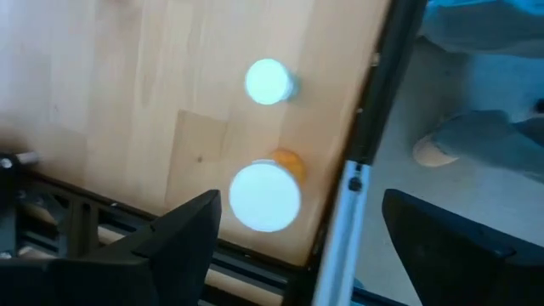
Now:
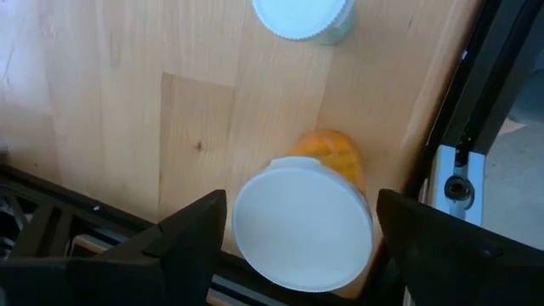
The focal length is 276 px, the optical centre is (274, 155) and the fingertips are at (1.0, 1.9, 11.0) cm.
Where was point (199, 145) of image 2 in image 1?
[200, 159]
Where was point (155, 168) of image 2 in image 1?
[165, 175]
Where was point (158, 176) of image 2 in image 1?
[166, 180]
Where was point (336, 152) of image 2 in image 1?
[288, 162]
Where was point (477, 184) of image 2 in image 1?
[365, 182]
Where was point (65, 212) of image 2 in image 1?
[92, 206]
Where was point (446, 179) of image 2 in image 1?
[349, 179]
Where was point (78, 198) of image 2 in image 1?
[99, 197]
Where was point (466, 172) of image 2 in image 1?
[360, 175]
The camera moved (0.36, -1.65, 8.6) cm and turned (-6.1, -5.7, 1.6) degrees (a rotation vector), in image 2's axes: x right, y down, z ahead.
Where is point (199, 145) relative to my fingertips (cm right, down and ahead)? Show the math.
Same point in image 1: (200, 159)
Lens distortion: small
Corrected for the turn = (200, 159) rotated by (6.1, 5.7, -1.6) degrees = (228, 131)
Parallax in x = 228 - 199 = 29 px
Pixels from centre = 228 - 274 = -46 px
Depth = (focal length * move right - pixels from centre * move ahead) / parallax = (276 * 0.36 - (-46) * 8.6) / 29 = (99.36 - (-395.6)) / 29 = 494.96 / 29 = 17.1 cm
Right of the camera = (x - centre x) * depth / focal length = (199 - 274) * 17.1 / 276 = -4.6 cm
Down from the camera = (y - centre y) * depth / focal length = (145 - 155) * 17.1 / 276 = -0.6 cm
Offset = (right, down, depth) - fingertips = (-4.6, -0.6, 17.1) - (1.0, 1.9, 11.0) = (-5.6, -2.5, 6.1) cm
Between the fingers? no
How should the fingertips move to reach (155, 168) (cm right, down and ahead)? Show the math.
Same point in image 1: (165, 175)
Lens distortion: small
Corrected for the turn = (165, 175) rotated by (6.1, 5.7, -1.6) degrees = (196, 148)
Parallax in x = 196 - 155 = 41 px
Pixels from centre = 196 - 274 = -78 px
Depth = (focal length * move right - pixels from centre * move ahead) / parallax = (276 * 0.36 - (-78) * 8.6) / 41 = (99.36 - (-670.8)) / 41 = 770.16 / 41 = 18.8 cm
Right of the camera = (x - centre x) * depth / focal length = (155 - 274) * 18.8 / 276 = -8.1 cm
Down from the camera = (y - centre y) * depth / focal length = (168 - 155) * 18.8 / 276 = 0.9 cm
Offset = (right, down, depth) - fingertips = (-8.1, 0.9, 18.8) - (1.0, 1.9, 11.0) = (-9.1, -1.0, 7.8) cm
Between the fingers? no
